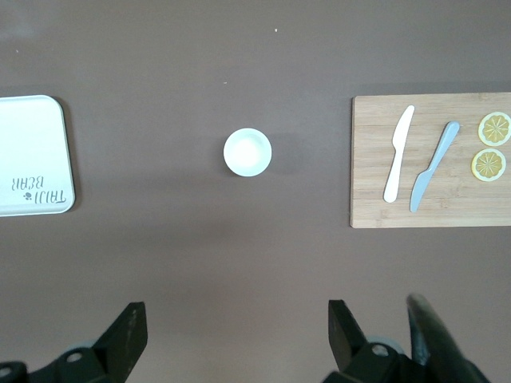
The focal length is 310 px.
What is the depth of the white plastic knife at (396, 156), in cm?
54.2
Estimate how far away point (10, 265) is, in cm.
61.3
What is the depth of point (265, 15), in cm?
53.5
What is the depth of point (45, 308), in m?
0.62
